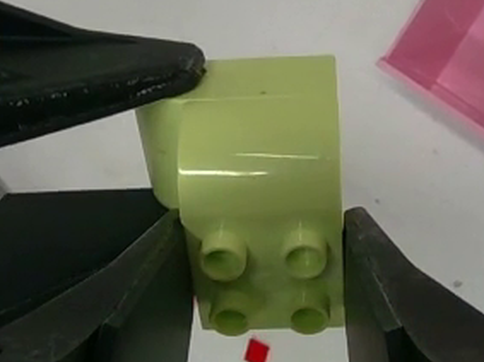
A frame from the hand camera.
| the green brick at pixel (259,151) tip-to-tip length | 5.9 cm |
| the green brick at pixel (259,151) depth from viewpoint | 13.4 cm |
